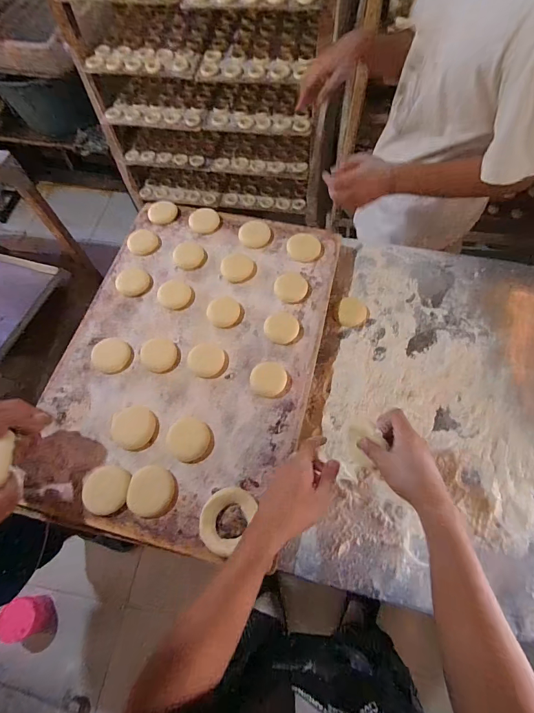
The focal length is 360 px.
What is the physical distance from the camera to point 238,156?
5.427 ft

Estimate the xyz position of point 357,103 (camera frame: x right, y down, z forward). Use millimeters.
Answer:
(307, -863, 1228)

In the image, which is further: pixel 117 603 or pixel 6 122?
pixel 6 122

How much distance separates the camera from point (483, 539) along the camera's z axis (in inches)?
20.55

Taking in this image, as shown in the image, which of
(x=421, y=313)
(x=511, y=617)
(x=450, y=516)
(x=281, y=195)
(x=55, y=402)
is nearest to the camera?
(x=450, y=516)

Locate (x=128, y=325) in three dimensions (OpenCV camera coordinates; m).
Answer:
(-0.255, -0.056, 0.662)

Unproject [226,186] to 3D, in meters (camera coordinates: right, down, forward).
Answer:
(-0.207, -0.871, 1.842)

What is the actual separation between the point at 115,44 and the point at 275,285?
4.476ft

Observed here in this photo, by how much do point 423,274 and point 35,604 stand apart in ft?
5.38

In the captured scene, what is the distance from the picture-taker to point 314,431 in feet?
1.98

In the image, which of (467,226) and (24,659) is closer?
(467,226)

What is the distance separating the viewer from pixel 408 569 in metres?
0.50

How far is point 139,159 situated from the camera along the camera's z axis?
167.0cm

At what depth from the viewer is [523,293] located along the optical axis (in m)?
0.71

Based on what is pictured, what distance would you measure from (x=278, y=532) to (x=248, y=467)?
0.507ft

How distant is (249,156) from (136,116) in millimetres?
492

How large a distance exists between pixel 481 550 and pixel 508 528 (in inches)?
2.09

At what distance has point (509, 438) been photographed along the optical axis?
1.905 ft

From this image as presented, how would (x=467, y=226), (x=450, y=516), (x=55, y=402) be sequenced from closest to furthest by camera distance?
(x=450, y=516), (x=55, y=402), (x=467, y=226)

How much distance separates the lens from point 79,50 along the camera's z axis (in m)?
1.34

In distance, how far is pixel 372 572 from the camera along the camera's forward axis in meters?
0.50

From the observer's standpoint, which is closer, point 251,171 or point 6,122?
point 251,171

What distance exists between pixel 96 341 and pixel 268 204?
1.39 metres
